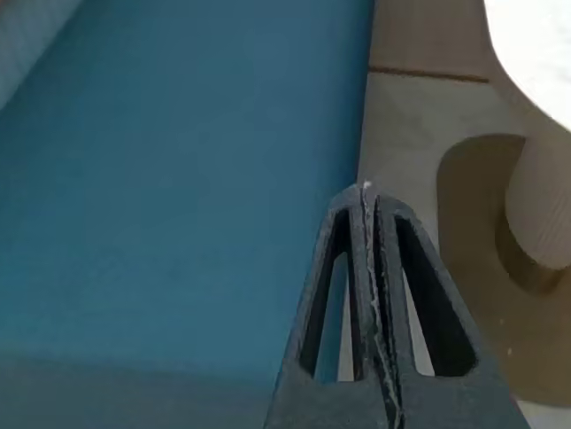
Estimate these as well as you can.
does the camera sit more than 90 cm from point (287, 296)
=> nope
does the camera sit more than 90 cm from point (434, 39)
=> yep
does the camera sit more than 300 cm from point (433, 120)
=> nope
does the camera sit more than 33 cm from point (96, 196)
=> yep
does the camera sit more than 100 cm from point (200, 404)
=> nope
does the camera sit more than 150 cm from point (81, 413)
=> nope
